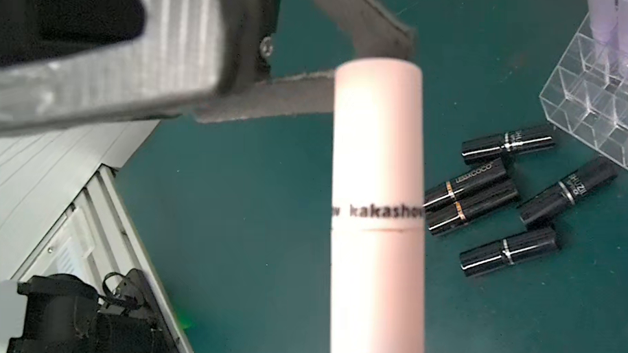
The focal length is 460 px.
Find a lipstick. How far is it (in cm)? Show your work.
Pixel: (528, 139)
Edge pixels: (461, 153), (554, 134)
Apparent size = sqrt((554 - 461)^2 + (153 - 134)^2) = 95 px
True size: about 7.6 cm
Distance from the camera = focal length * true size / apparent size = 460 * 7.6 / 95 = 36.8 cm
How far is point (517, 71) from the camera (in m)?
0.432
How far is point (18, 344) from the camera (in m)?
0.369
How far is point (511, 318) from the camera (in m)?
0.356
